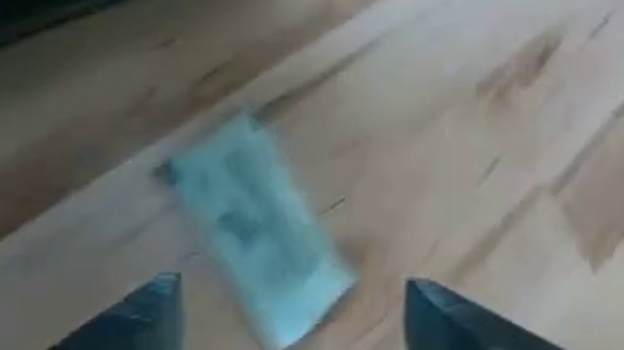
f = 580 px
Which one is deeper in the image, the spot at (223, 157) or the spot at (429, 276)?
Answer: the spot at (429, 276)
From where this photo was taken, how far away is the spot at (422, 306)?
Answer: approx. 10 centimeters
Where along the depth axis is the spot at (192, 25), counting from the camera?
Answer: approx. 17 centimeters
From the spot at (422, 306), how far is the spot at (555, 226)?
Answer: approx. 15 centimeters
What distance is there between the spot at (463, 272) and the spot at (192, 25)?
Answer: approx. 12 centimeters
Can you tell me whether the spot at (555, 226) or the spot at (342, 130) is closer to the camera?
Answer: the spot at (342, 130)
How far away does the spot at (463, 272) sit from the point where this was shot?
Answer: approx. 20 centimeters
